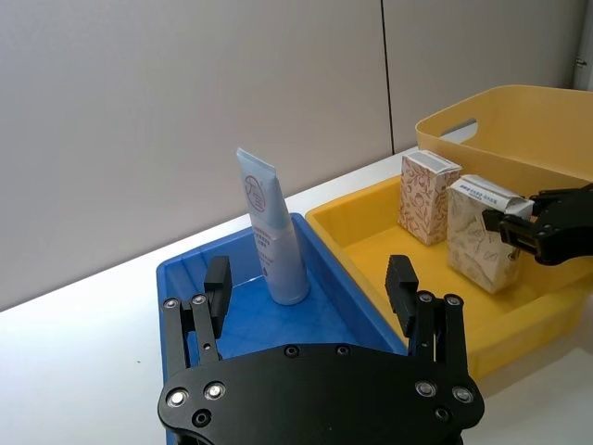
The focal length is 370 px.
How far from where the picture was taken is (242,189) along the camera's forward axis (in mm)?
588

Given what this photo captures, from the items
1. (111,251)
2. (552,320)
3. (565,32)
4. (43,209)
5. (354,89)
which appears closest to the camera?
(552,320)

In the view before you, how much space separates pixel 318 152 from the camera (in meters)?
0.62

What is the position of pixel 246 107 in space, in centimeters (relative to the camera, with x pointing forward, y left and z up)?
(52.7, 7.0, 16.8)

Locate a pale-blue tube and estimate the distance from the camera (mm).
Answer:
[271,233], 333 mm

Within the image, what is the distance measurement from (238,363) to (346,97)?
550 mm

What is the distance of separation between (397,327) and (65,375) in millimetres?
345

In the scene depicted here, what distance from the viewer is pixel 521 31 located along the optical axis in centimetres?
66.9

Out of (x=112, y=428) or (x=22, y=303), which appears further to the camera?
(x=22, y=303)

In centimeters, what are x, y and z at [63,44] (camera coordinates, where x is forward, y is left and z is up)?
(39.3, 25.3, 19.6)

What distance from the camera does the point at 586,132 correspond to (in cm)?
43.7

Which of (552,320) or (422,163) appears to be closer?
(552,320)

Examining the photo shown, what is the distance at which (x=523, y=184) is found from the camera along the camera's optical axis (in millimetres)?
334

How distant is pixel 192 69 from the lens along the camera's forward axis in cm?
46.8

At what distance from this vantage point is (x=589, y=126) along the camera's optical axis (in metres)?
0.43

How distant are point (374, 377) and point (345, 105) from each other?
1.802ft

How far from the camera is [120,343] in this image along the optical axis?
406 millimetres

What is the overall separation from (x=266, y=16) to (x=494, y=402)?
0.50 meters
